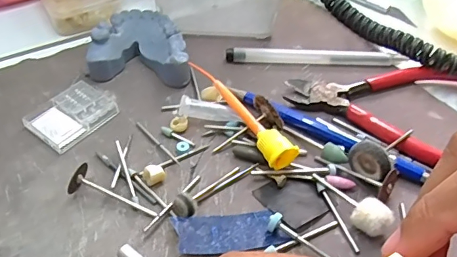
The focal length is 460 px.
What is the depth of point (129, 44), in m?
0.291
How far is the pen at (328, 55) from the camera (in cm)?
31.7
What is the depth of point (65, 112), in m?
0.269
